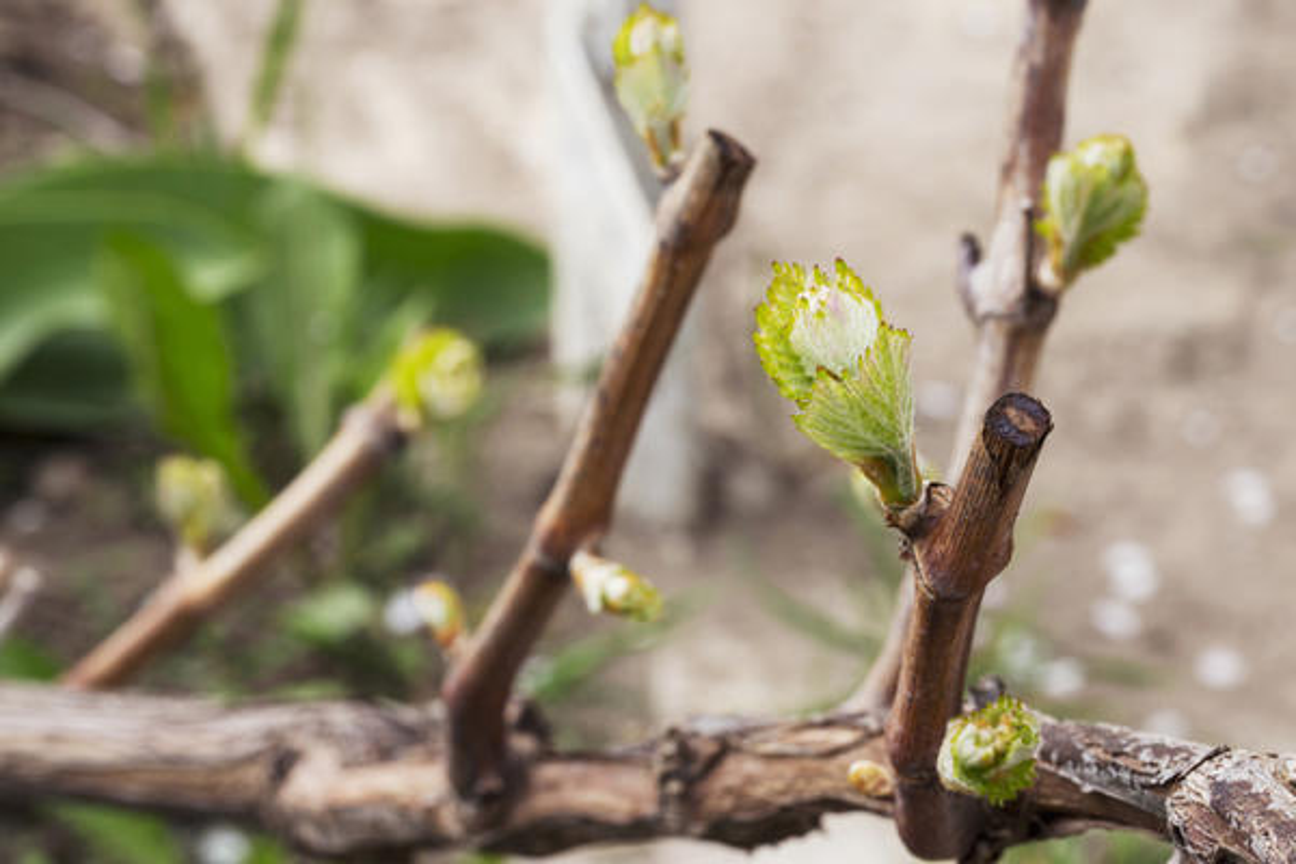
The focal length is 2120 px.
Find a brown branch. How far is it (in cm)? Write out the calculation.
Pixel: (592, 463)
Edge pixels: (456, 787), (729, 139)
Size in pixels = sqrt((729 - 456)^2 + (787 - 139)^2) = 703 px
Physical size: about 9.4 cm
Distance from the camera = focal length * physical size / size in pixels = 2120 * 9.4 / 703 = 28.3 cm
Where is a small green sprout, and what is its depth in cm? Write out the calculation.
Pixel: (843, 372)
Edge pixels: (785, 264), (910, 502)
Size in pixels = sqrt((910 - 785)^2 + (502 - 264)^2) = 269 px
Physical size: about 2.8 cm
Distance from the camera = focal length * physical size / size in pixels = 2120 * 2.8 / 269 = 22.1 cm
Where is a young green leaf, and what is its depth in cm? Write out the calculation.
Pixel: (178, 355)
Edge pixels: (117, 236), (253, 504)
Size in pixels = sqrt((253 - 117)^2 + (504 - 236)^2) = 301 px
Physical size: about 7.7 cm
Distance from the camera = focal length * physical size / size in pixels = 2120 * 7.7 / 301 = 54.2 cm
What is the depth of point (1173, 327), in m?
0.738
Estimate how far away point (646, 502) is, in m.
0.675
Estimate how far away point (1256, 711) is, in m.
0.616
